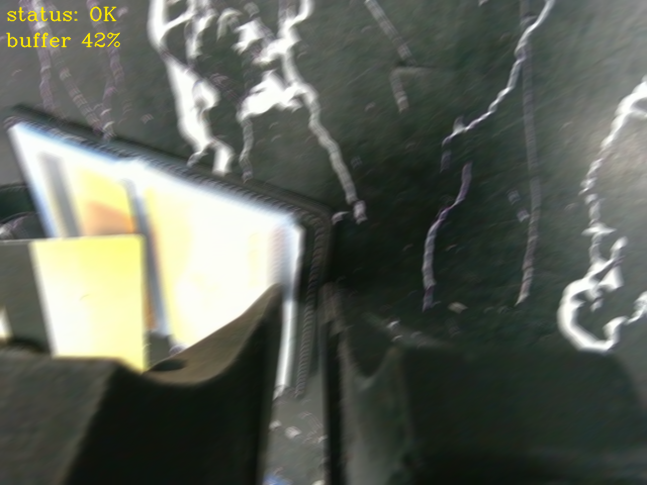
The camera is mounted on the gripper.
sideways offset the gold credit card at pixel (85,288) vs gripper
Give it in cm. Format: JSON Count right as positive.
{"right_cm": -8.2}

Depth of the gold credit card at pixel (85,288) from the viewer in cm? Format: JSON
{"result_cm": 14.9}

